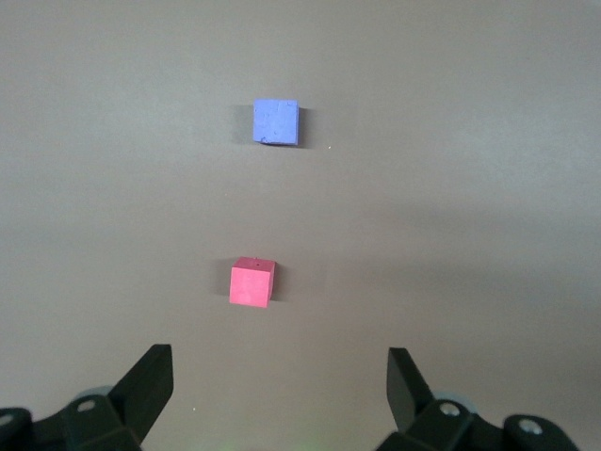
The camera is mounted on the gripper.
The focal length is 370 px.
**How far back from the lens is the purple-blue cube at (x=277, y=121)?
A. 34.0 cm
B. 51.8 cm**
B.

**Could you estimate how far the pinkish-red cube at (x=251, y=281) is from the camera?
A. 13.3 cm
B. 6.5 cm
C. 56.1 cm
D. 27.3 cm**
C.

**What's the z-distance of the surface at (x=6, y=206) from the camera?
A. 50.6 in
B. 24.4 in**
B.

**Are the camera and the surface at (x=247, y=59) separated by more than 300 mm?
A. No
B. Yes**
B.

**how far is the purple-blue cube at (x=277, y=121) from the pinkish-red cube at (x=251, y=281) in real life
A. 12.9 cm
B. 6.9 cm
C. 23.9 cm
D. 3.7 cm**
C.

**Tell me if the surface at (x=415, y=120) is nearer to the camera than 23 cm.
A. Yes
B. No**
B.

